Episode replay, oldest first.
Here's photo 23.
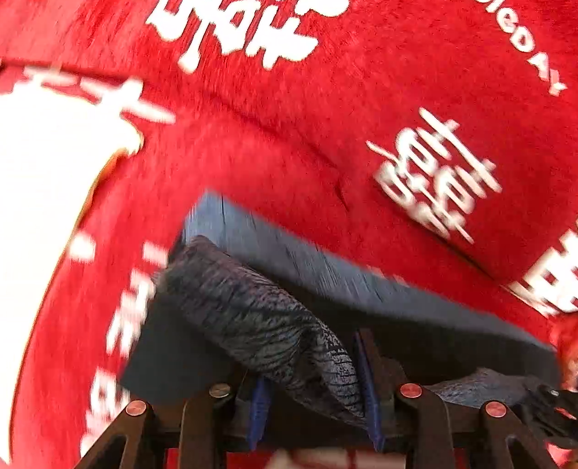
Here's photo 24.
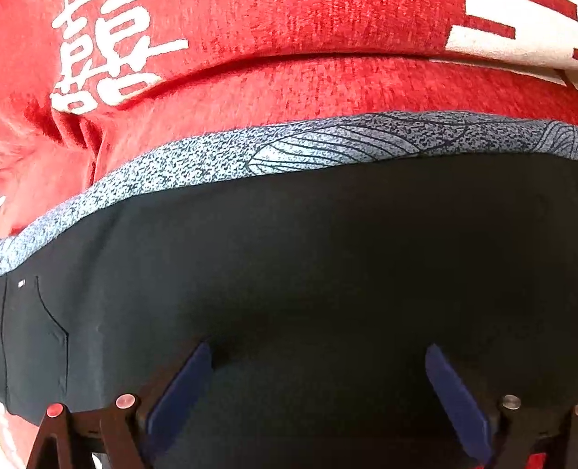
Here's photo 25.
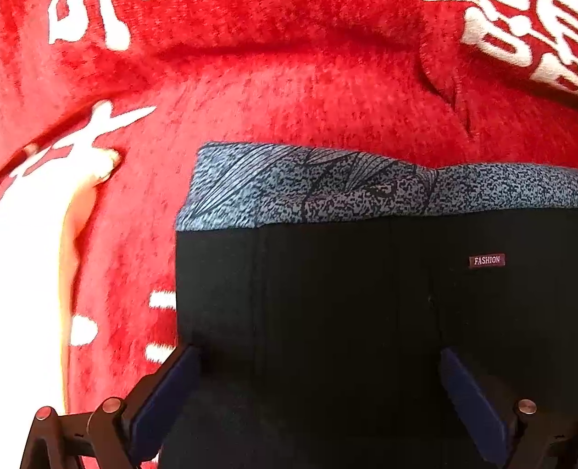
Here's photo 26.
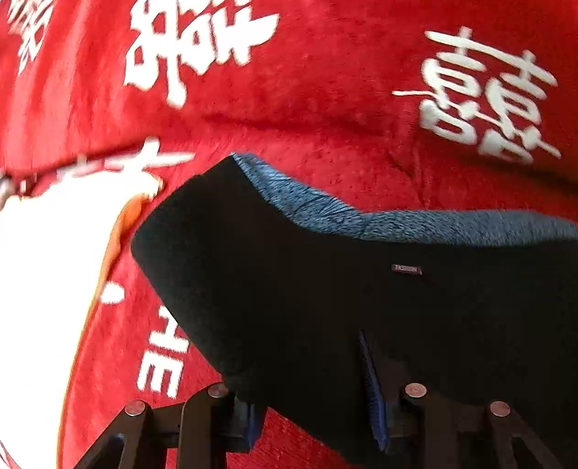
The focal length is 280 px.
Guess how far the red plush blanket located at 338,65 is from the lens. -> 26.1 cm.
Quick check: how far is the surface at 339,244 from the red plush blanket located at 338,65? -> 19.1 cm.
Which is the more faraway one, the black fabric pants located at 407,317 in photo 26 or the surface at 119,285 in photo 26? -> The surface at 119,285 in photo 26.
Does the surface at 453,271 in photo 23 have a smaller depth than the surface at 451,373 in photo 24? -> No.
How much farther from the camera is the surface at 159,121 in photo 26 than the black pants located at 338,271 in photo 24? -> 24.8 cm.
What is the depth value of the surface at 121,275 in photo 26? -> 26.2 cm.
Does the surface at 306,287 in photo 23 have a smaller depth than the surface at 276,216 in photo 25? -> No.
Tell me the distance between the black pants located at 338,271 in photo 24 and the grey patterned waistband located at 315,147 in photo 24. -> 6.1 cm.
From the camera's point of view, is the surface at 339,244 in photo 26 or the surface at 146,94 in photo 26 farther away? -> The surface at 146,94 in photo 26.
